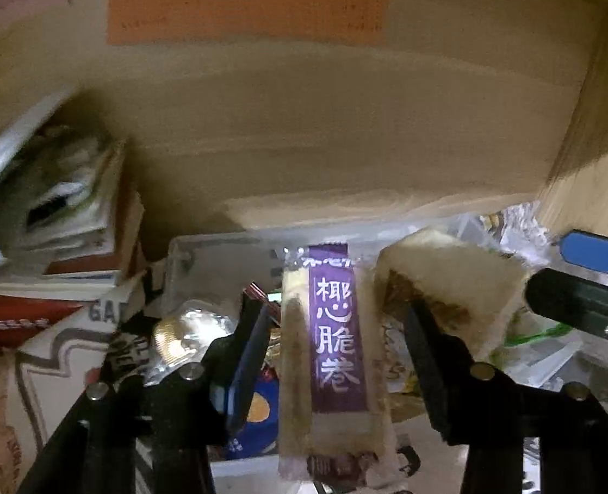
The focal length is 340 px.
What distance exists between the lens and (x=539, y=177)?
0.38 metres

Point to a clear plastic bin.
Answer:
(208,246)

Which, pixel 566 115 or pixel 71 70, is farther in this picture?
pixel 566 115

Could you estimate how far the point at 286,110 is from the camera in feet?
0.80

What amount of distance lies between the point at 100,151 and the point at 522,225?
1.634ft

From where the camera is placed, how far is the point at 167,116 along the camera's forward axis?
0.715 ft

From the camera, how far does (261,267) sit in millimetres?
299

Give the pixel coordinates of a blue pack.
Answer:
(256, 408)

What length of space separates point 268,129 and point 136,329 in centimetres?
17.7

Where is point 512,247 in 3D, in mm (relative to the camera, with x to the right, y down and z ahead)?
(267, 4, 370)

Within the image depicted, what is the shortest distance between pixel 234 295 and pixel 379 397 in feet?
0.59

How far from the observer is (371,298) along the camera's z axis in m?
0.15

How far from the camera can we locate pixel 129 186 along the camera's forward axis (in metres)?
0.21

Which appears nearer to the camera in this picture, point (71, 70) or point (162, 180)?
point (71, 70)

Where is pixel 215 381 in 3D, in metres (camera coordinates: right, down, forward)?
(-0.023, 0.034, 0.079)

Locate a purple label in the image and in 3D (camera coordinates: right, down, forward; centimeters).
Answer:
(335, 360), at (1.2, 4.6, 13.0)

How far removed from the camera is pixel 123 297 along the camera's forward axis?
16.9cm

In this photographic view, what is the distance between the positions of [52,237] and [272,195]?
0.19 meters

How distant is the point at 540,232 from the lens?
1.307 ft

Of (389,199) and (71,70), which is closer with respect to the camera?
(71,70)
